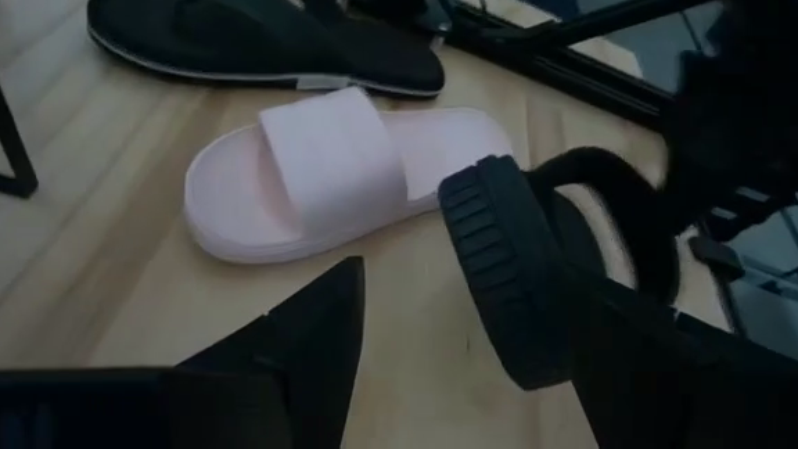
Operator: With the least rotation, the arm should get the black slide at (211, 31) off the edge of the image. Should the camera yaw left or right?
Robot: right
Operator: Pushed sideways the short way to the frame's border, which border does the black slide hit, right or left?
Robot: left
